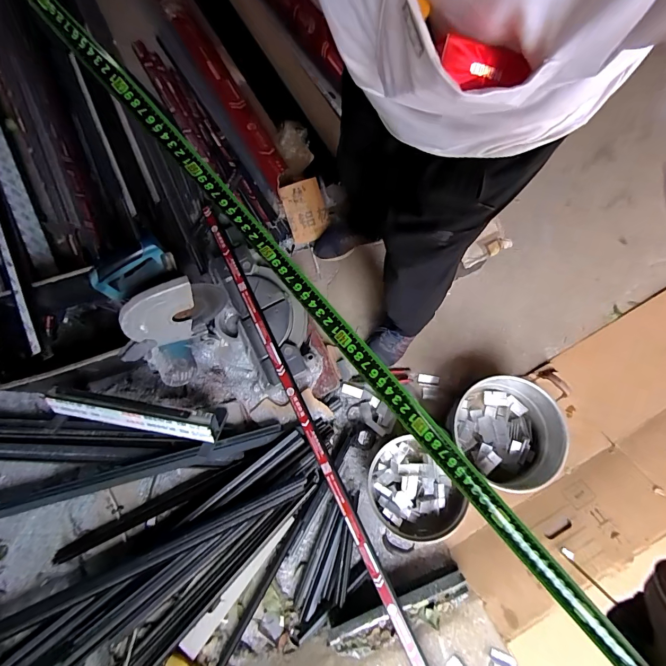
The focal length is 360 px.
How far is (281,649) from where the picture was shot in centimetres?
96.9

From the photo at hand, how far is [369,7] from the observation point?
0.715 ft

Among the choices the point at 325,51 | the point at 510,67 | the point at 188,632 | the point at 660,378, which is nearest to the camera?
the point at 510,67

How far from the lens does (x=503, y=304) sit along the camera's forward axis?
121.7 cm

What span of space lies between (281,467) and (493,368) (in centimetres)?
73.3

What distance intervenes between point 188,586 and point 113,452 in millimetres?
458

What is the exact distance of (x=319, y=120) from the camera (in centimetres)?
139.1

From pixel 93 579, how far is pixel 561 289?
1709 mm

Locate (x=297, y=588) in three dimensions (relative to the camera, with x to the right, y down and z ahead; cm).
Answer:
(-10.1, 72.2, 101.7)

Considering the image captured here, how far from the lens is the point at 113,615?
3.255ft

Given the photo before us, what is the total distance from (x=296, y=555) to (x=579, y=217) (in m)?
1.46

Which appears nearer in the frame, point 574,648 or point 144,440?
point 574,648

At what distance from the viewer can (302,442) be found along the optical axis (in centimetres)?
105.9

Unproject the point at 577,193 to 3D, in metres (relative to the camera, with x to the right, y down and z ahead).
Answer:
(0.868, -0.495, 1.278)

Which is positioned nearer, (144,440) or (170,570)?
(170,570)

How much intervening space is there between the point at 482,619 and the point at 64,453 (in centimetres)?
131.0

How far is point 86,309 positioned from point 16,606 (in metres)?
0.89

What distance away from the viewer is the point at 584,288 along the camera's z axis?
121.6 centimetres

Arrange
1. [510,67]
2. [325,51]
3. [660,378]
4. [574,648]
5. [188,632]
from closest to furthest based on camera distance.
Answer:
[510,67], [574,648], [188,632], [660,378], [325,51]

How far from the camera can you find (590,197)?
127.9cm

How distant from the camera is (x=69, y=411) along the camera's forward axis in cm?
109.5

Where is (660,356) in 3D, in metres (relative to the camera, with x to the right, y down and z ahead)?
(1.083, 0.076, 1.188)

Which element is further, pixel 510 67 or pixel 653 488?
pixel 653 488
